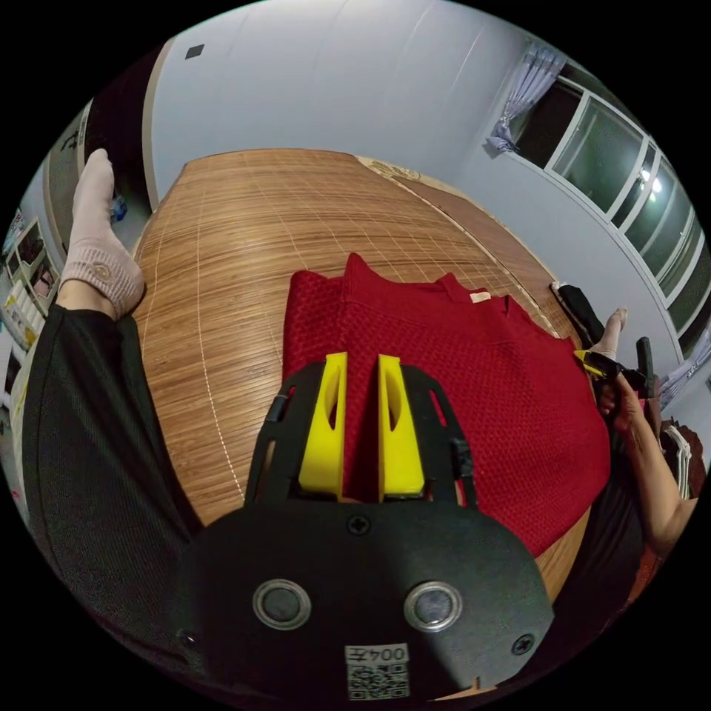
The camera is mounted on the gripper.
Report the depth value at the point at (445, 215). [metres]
About 0.587 metres.

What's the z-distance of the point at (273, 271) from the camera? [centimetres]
Approximately 24.3 centimetres.

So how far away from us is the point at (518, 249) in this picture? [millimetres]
Around 764 millimetres.

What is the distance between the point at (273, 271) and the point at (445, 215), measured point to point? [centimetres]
66.9 centimetres

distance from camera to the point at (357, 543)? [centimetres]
4.2 centimetres.

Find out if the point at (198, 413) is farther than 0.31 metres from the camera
no

